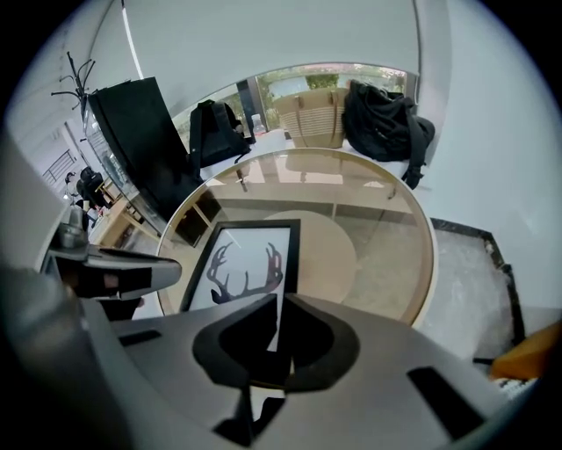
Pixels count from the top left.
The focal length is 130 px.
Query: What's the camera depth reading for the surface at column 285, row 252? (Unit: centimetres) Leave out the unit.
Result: 17.0
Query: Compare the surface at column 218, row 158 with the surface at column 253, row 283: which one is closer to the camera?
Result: surface at column 253, row 283
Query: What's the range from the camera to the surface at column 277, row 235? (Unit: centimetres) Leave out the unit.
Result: 18.9
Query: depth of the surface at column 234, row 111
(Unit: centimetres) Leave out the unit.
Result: 68.4
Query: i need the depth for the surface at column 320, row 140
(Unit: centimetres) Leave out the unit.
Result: 52.1
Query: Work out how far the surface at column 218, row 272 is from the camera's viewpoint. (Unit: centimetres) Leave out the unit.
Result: 16.7
